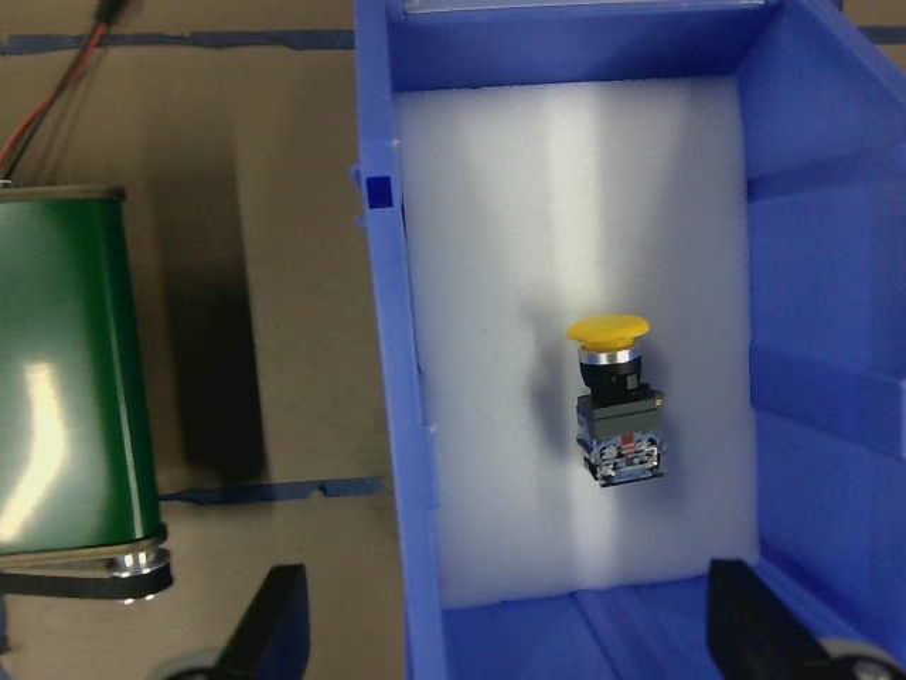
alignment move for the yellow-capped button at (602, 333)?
2.2in right / 1.7in up
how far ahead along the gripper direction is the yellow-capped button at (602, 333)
About 6.0in
